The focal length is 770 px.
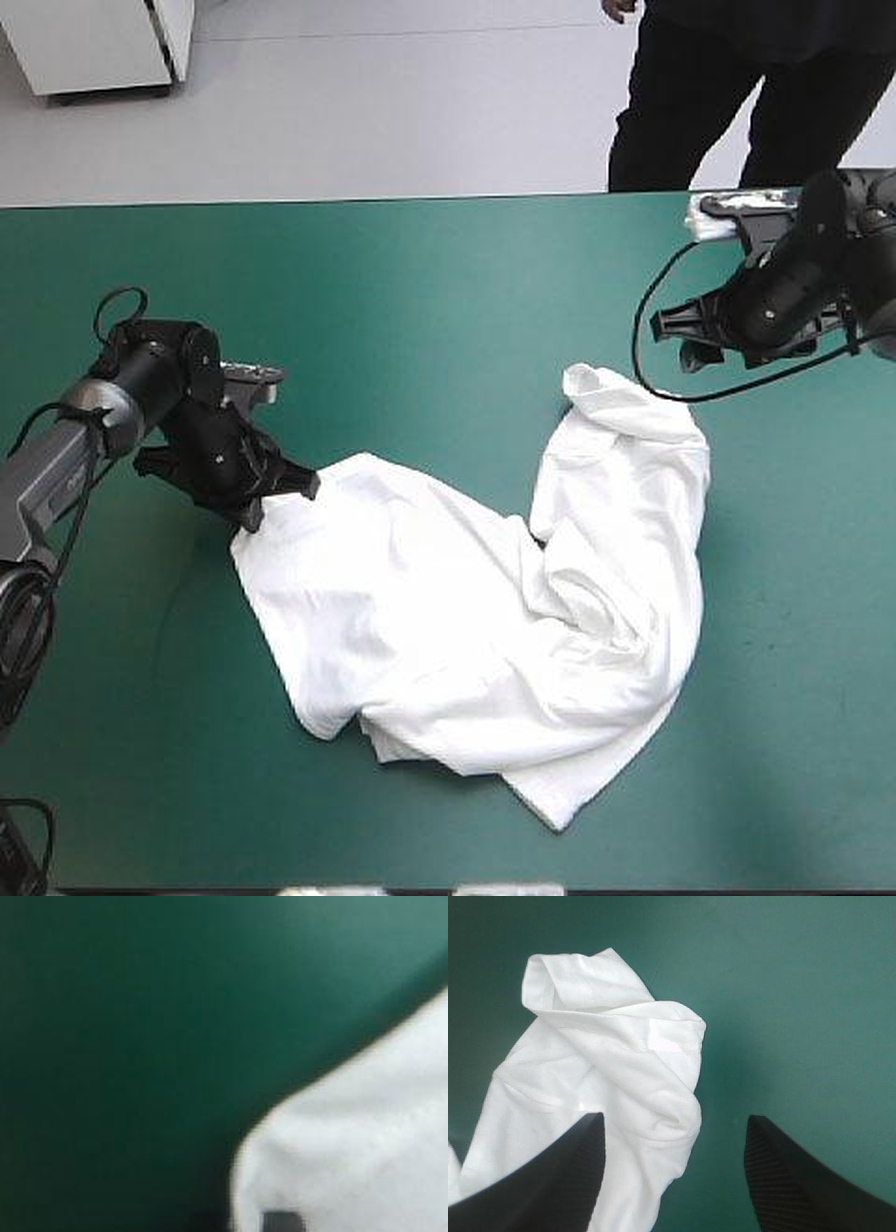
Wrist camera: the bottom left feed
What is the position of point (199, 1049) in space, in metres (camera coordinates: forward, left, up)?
(0.105, 0.003, 0.002)

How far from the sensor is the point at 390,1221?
11.7cm

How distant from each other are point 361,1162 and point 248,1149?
1.7 centimetres

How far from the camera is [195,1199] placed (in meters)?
0.115

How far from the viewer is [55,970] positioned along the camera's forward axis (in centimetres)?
10.0

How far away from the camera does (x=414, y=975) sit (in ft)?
0.337

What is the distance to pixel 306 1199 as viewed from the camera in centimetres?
11.5

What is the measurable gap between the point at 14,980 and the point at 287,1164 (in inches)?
1.80

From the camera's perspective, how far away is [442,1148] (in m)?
0.114

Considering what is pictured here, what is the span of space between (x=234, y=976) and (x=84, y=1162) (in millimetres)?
35

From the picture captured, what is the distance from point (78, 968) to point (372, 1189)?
54 mm

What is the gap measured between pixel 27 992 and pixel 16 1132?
0.069 feet

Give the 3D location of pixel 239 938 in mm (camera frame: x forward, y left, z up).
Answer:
(100, -2, 16)

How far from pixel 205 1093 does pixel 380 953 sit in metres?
0.031

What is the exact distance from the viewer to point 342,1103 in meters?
0.110

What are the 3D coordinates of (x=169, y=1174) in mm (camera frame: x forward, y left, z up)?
(113, 8, -16)

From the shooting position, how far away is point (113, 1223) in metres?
0.116

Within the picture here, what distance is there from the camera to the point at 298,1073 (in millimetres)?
107
